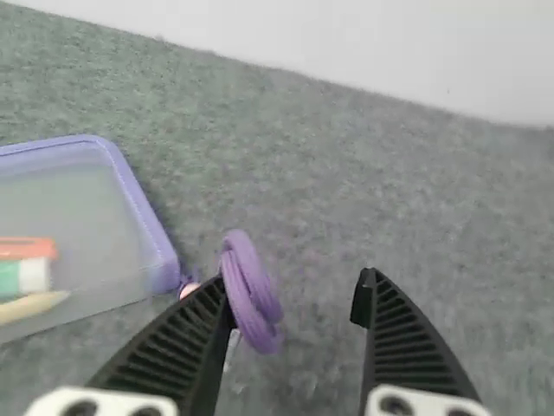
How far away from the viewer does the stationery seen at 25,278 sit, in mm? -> 222
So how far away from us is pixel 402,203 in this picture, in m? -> 0.367
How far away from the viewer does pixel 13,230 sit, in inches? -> 9.7
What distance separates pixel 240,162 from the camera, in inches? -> 13.5
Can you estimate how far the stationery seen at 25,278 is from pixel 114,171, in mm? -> 104
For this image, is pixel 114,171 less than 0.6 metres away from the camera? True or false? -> true
